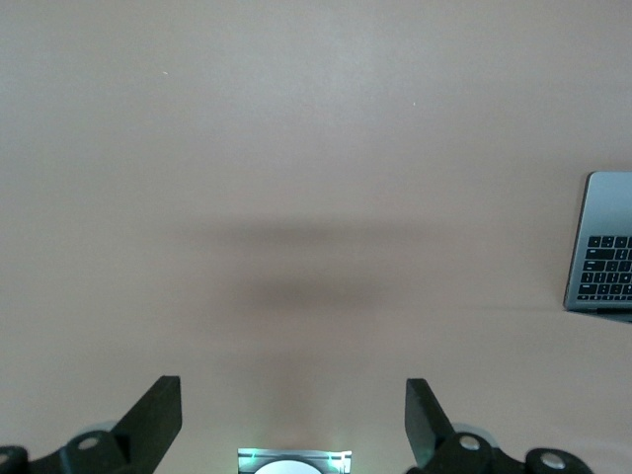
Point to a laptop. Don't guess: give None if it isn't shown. x=602, y=245
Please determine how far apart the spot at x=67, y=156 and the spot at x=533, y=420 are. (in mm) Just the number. 825
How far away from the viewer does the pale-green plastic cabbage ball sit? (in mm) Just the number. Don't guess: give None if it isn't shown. None
